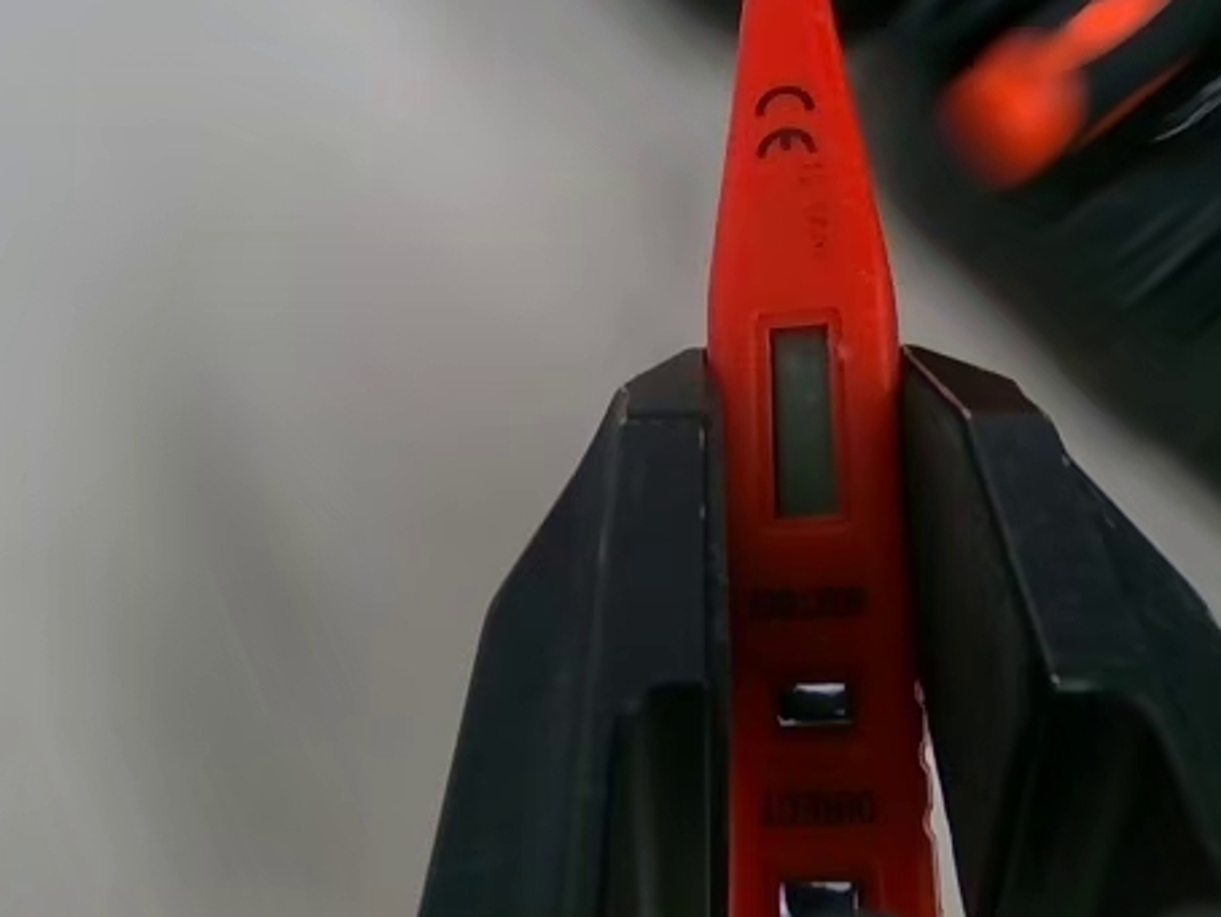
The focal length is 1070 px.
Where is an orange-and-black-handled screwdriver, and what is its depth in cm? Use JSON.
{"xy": [826, 770], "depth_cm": 8.2}
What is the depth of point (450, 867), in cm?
5.5
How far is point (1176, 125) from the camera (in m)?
0.178
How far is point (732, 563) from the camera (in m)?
0.084
